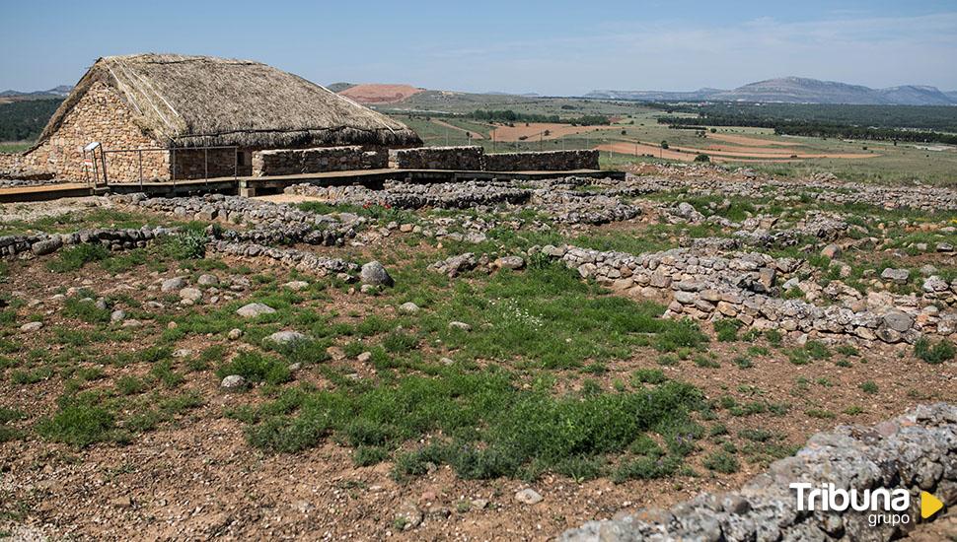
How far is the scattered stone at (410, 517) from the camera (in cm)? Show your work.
Endpoints: (394, 517), (423, 517)
True size: about 25.5 cm
Apparent size = 423 - 394 = 29 px
Focal length: about 670 px
Depth = focal length * true size / apparent size = 670 * 25.5 / 29 = 589.1 cm
